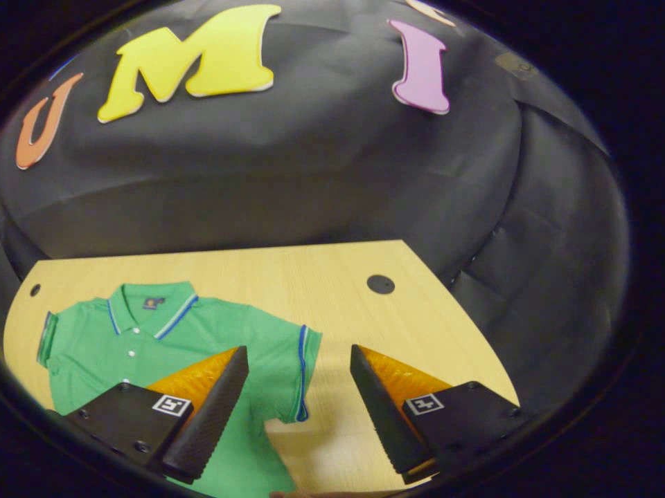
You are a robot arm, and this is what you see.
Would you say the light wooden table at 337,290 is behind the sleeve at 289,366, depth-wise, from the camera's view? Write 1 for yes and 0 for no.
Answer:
1
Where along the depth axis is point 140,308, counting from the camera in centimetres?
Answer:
25.2
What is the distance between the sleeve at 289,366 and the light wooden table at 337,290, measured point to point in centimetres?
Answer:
18.1
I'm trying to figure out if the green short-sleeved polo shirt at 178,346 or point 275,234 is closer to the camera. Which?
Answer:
green short-sleeved polo shirt at 178,346
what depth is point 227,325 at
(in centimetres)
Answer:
28.2
